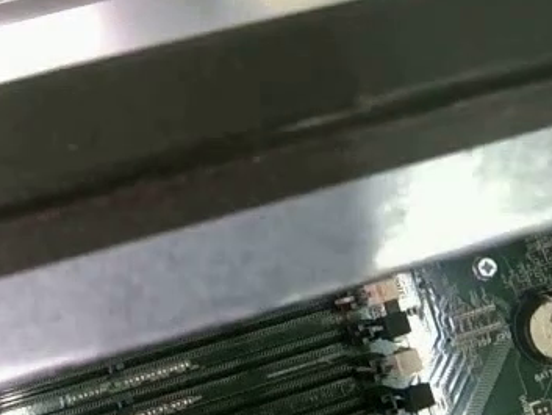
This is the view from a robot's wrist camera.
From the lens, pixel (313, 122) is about 4.2 cm away.
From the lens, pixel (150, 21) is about 22.8 cm away.
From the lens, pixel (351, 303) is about 18.8 cm away.
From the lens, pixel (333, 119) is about 4.2 cm away.
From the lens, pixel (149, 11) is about 22.9 cm away.
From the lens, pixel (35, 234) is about 3.7 cm away.
